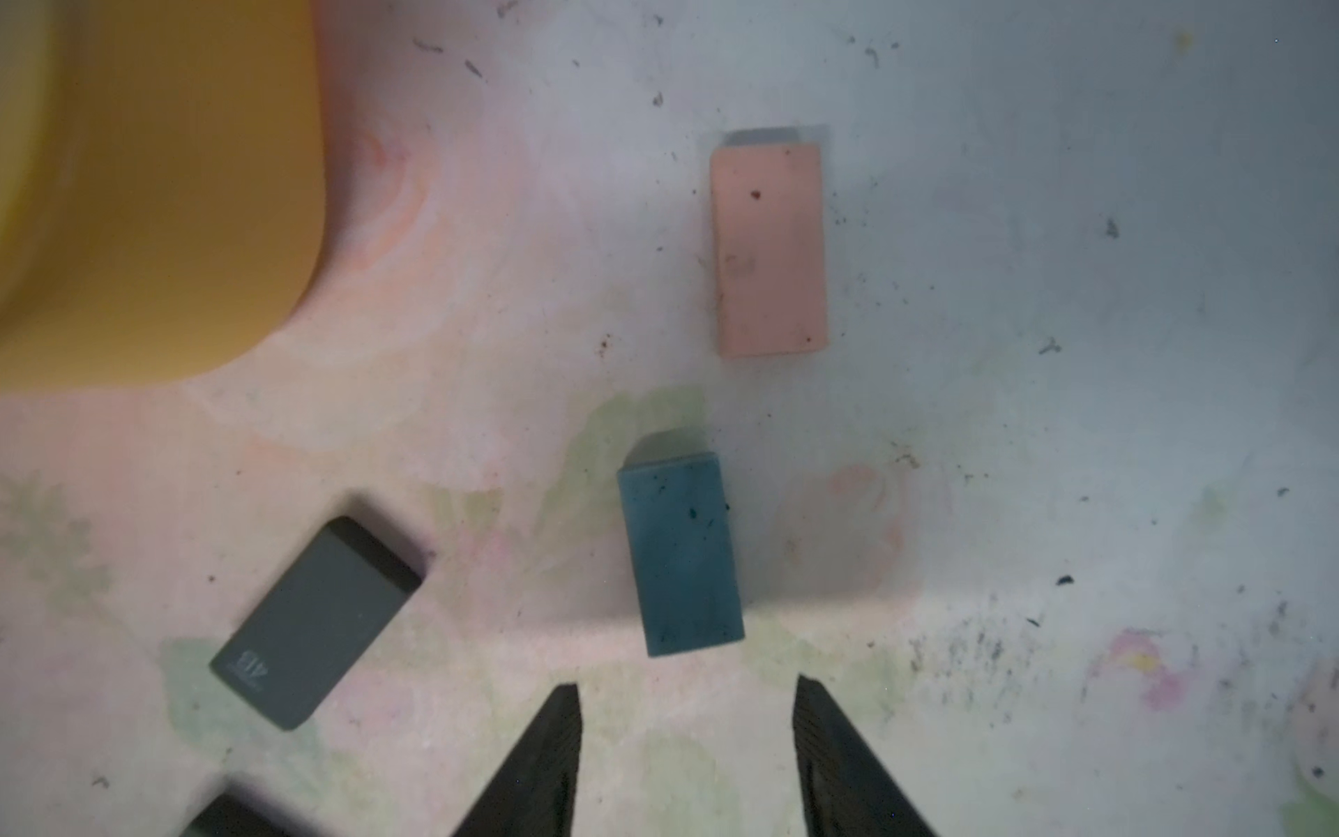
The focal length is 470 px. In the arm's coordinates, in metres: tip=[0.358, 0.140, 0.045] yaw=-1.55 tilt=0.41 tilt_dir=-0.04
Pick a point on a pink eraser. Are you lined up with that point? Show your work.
Pink eraser: at (770, 250)
Where the gripper would land: (674, 646)
Offset right in the picture ≈ 0.022 m
Offset up in the picture ≈ 0.090 m
Picture right, in the arm's axes = (cos(yaw), sin(yaw)) = (cos(-1.55), sin(-1.55)) = (0.021, -1.000)
Picture up, in the arm's axes = (-sin(yaw), cos(yaw)) = (1.000, 0.021)
Move = offset right · picture right + offset up · picture up = 0.022 · (0.021, -1.000) + 0.090 · (1.000, 0.021) = (0.090, -0.020) m
Target = tip + move = (0.358, 0.140) + (0.090, -0.020) = (0.448, 0.120) m
Length of the move = √(0.090² + (-0.020)²) = 0.092 m
Lined up (within 0.02 m)? 0.092 ≥ 0.02, so no
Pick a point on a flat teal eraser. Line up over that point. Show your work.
Flat teal eraser: at (680, 554)
Where the gripper would land: (674, 646)
Offset right in the picture ≈ 0.001 m
Offset up in the picture ≈ 0.021 m
Picture right, in the arm's axes = (cos(yaw), sin(yaw)) = (cos(-1.55), sin(-1.55)) = (0.021, -1.000)
Picture up, in the arm's axes = (-sin(yaw), cos(yaw)) = (1.000, 0.021)
Move = offset right · picture right + offset up · picture up = 0.001 · (0.021, -1.000) + 0.021 · (1.000, 0.021) = (0.021, -0.001) m
Target = tip + move = (0.358, 0.140) + (0.021, -0.001) = (0.379, 0.139) m
Length of the move = √(0.021² + (-0.001)²) = 0.021 m
Lined up before the move (within 0.02 m)? 0.021 ≥ 0.02, so no
